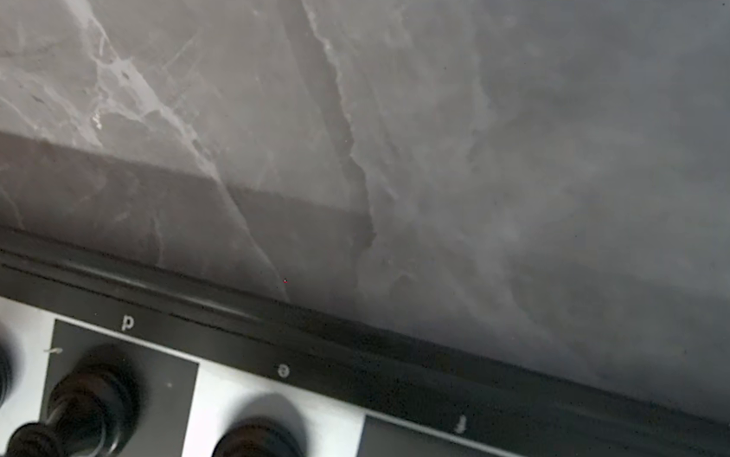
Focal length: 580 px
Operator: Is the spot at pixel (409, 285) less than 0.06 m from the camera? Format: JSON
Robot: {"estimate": false}
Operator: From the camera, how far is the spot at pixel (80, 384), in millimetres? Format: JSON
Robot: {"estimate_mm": 114}
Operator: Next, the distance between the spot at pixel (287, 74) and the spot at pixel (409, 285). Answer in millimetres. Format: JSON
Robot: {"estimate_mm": 53}
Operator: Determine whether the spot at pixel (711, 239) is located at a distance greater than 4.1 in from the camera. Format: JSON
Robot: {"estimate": true}
